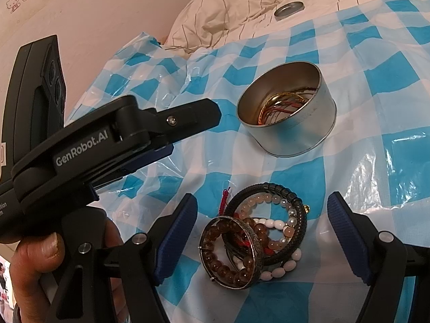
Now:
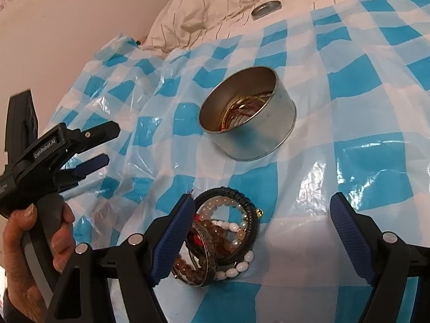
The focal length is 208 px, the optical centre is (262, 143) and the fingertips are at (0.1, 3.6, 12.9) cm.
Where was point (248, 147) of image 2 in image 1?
[290, 142]
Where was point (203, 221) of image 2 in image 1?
[245, 220]
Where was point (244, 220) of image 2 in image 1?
[292, 216]
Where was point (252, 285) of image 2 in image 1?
[304, 284]
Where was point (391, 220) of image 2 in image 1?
out of view
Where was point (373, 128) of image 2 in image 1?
[417, 121]
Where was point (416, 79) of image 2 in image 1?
out of view
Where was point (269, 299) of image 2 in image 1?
[324, 297]
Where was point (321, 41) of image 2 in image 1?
[353, 39]
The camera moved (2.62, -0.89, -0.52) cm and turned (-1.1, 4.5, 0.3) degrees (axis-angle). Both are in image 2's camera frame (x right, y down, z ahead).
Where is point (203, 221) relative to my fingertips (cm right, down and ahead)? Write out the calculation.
Match in image 1: (245, 220)
Lens distortion: too large to triangulate
Depth ≈ 17.6 cm
Right of the camera ≈ -5.4 cm
Down from the camera ≈ 7.2 cm
Offset = (right, down, depth) - fingertips = (-5.4, 7.2, 17.6) - (0.1, 3.6, 12.9) = (-5.5, 3.6, 4.7) cm
Would the fingertips close on that exact spot? no
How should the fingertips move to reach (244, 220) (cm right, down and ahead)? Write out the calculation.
Match in image 1: (292, 216)
Lens distortion: small
With the camera's turn undone = (292, 216) rotated by (1.1, -4.5, -0.3) degrees = (276, 211)
Disparity in x = 276 - 244 = 32 px
Pixels from centre = 276 - 262 = 14 px
Depth = (focal length · move right - pixels from centre · move ahead) / disparity = (208 · 2.62 - 14 · (-0.52)) / 32 = (544.96 - (-7.28)) / 32 = 552.24 / 32 = 17.3 cm
Right of the camera ≈ -1.6 cm
Down from the camera ≈ 6.6 cm
Offset = (right, down, depth) - fingertips = (-1.6, 6.6, 17.3) - (0.1, 3.6, 12.9) = (-1.7, 3.0, 4.4) cm
Would the fingertips close on that exact spot? no
